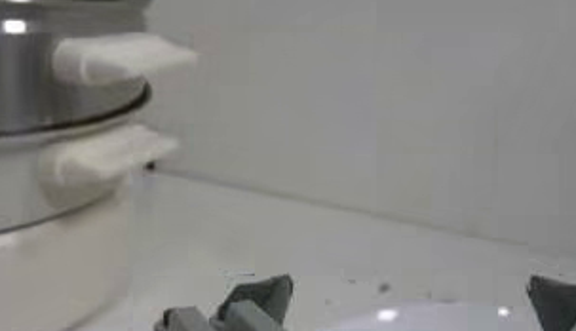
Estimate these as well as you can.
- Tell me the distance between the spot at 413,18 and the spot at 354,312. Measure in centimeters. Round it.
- 30 centimeters
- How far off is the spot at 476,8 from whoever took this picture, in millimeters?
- 582 millimeters
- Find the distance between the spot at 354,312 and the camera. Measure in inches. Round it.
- 19 inches
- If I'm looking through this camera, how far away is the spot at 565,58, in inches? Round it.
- 22 inches
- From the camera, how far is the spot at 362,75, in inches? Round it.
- 25 inches
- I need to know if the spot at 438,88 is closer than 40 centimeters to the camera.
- no
